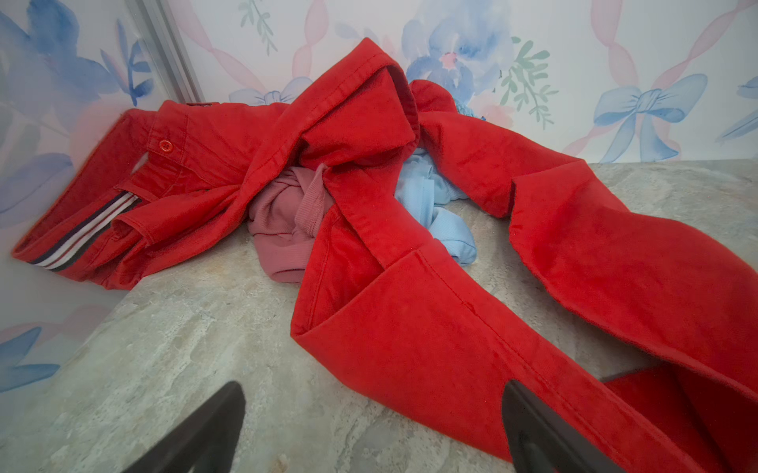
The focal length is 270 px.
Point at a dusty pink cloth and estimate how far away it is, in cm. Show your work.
Position in the image: (301, 214)
Edge pixels: (264, 271), (306, 168)
Apparent size = √((306 - 264)² + (271 - 168)²) = 111 px
Actual size ≈ 10.3 cm
Depth = focal length × actual size / apparent size = 270 × 10.3 / 111 = 25.1 cm
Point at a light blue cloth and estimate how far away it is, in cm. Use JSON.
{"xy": [424, 189], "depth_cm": 27.0}
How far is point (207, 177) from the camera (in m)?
0.352
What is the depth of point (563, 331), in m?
0.207
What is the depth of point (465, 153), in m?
0.322
